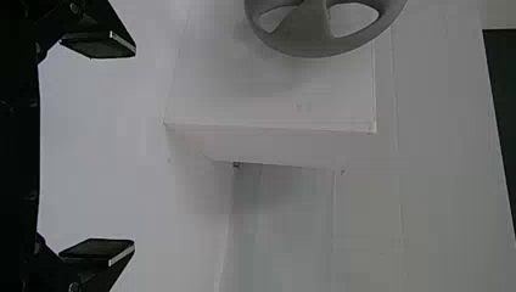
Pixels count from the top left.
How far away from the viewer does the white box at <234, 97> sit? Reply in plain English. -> I'd estimate 20.2 inches.
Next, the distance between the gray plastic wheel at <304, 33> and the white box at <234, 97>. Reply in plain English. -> Roughly 6.9 inches.
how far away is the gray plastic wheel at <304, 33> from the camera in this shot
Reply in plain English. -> 16.5 inches.
